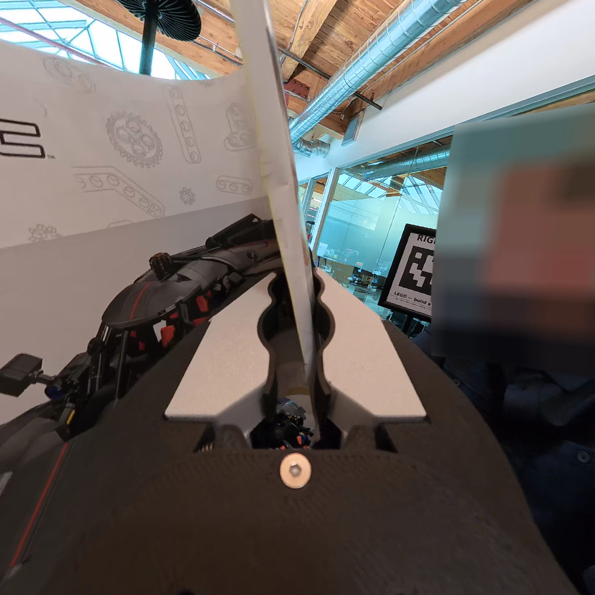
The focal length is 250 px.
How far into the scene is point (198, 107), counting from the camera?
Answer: ~144 mm
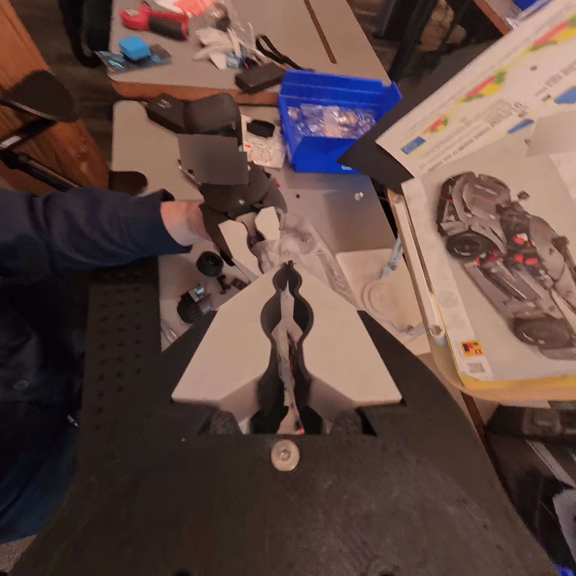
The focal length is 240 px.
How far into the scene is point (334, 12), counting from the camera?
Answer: ~854 mm
